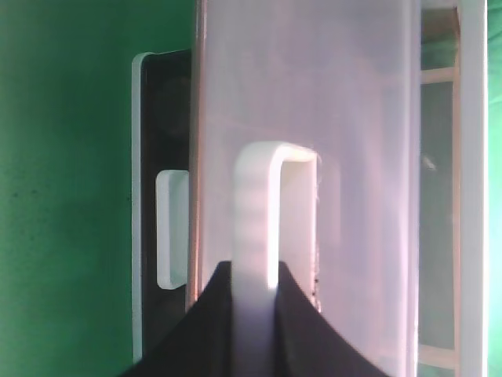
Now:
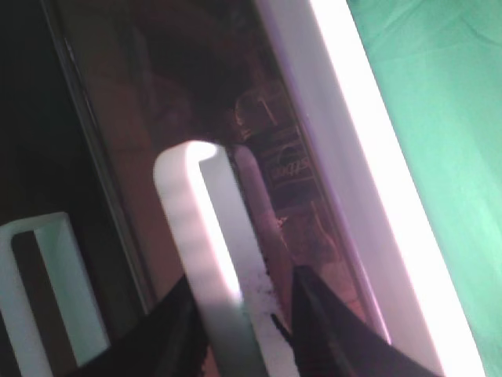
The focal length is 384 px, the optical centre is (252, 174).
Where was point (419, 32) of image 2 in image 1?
out of view
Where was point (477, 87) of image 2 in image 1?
out of view
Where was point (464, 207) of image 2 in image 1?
out of view
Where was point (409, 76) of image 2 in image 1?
out of view
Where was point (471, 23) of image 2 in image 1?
out of view
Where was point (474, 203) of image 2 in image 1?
out of view
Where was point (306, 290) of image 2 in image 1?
on the gripper
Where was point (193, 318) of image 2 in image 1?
on the gripper
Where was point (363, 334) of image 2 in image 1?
on the gripper
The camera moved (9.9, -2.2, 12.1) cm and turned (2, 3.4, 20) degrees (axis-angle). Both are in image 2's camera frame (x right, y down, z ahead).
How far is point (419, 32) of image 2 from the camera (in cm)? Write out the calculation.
Same point in image 1: out of view, so can't triangulate
Depth ≈ 28.8 cm
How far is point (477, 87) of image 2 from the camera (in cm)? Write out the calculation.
Same point in image 1: out of view, so can't triangulate
Depth ≈ 28.0 cm
